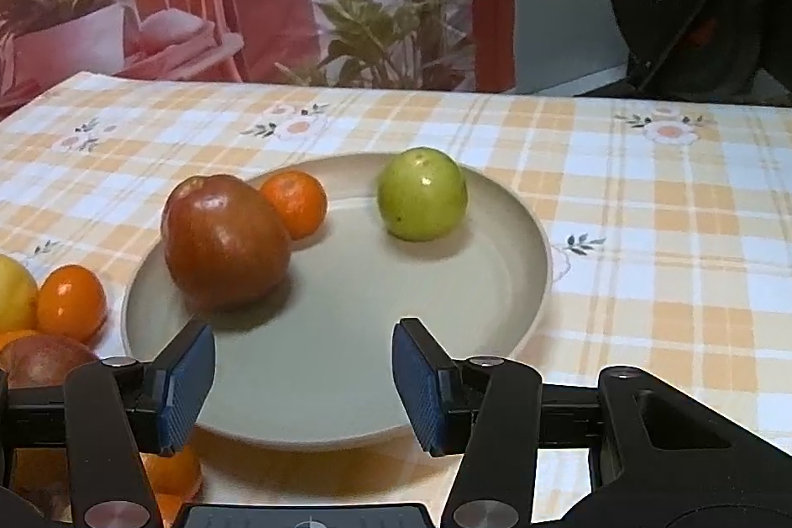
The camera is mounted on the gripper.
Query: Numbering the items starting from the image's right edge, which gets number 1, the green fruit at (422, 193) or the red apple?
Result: the green fruit
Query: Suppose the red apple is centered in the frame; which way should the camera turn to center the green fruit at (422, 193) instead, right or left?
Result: right
